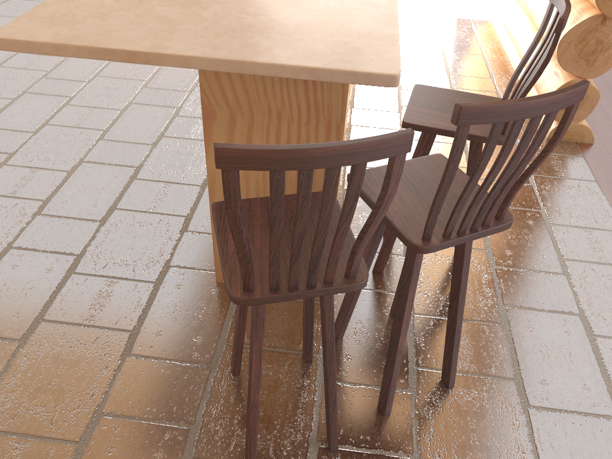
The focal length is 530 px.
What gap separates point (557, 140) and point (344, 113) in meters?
0.76

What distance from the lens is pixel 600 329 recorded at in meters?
2.44

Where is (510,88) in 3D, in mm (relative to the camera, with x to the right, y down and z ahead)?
(853, -591, 2216)

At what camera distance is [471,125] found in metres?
2.10

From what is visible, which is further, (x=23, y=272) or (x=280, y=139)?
(x=23, y=272)

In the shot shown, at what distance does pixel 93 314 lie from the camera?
2.36 m

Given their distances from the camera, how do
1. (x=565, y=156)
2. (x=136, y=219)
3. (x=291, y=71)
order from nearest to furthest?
(x=291, y=71) < (x=136, y=219) < (x=565, y=156)

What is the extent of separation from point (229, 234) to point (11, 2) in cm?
547

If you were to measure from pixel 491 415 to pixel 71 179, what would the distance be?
2590 mm

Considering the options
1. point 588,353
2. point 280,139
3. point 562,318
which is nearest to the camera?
point 280,139

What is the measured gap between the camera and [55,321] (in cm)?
233

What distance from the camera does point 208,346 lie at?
2.26 meters

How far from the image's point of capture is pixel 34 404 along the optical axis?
2.01 m

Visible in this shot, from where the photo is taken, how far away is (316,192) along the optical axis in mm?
1700

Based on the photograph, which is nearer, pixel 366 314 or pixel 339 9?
pixel 339 9

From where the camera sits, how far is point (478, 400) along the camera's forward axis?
2.12 m

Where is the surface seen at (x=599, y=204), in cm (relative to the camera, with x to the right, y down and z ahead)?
(179, -15, 322)

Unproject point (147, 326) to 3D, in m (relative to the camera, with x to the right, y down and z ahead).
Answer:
(-0.69, 0.43, 2.33)

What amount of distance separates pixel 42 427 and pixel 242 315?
34.0 inches

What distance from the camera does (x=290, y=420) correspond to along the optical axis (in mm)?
2015

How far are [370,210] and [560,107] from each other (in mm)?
1788

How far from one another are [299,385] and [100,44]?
143 cm

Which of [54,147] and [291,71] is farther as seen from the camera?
[54,147]
